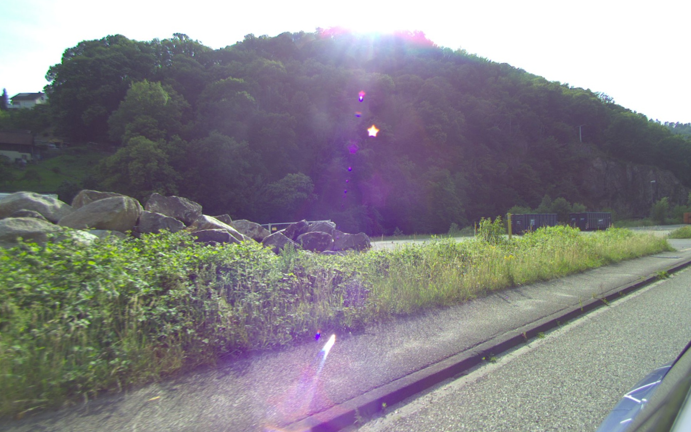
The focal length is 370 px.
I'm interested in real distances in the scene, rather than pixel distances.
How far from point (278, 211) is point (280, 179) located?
686 cm

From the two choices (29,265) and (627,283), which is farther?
(627,283)

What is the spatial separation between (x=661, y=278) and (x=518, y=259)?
3.55 meters

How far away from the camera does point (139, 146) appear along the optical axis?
59.6 m

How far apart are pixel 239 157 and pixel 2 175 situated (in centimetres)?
4588

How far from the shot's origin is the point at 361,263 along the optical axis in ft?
20.7

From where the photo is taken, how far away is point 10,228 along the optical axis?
515 centimetres

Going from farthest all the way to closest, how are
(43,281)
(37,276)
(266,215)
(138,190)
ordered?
(266,215)
(138,190)
(43,281)
(37,276)

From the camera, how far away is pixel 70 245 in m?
4.58

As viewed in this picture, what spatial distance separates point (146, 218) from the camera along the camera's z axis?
7.26 metres

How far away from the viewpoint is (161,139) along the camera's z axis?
67361 millimetres

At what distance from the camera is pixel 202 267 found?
480cm

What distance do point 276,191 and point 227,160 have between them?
11517 millimetres

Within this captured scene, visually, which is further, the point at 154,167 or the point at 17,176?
the point at 17,176

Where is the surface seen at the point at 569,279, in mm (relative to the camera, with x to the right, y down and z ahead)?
(4885, 1327, 8187)

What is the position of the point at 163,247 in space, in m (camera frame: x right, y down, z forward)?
(-2.82, 0.47, 5.67)

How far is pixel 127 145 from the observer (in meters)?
62.1

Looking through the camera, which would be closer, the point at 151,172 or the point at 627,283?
the point at 627,283

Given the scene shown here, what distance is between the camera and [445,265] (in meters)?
6.96

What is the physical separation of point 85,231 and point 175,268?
1.75 m

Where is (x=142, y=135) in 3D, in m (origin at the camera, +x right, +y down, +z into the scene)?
(-35.40, -13.39, 63.57)

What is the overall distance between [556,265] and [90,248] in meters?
9.53

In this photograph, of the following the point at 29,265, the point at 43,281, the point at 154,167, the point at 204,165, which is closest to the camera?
the point at 43,281
